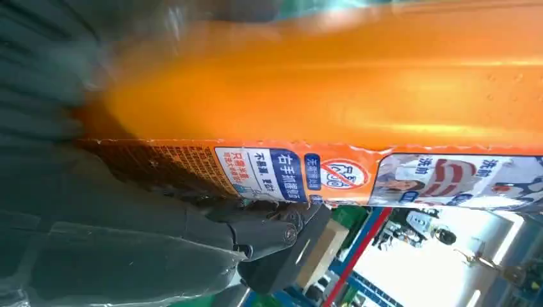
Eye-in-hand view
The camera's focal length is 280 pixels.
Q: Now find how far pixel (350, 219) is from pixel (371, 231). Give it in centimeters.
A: Approximately 18.6 centimeters
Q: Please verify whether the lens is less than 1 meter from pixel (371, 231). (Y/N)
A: N
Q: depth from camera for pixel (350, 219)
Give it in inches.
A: Approximately 76.8 inches
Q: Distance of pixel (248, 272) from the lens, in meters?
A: Approximately 0.647 meters
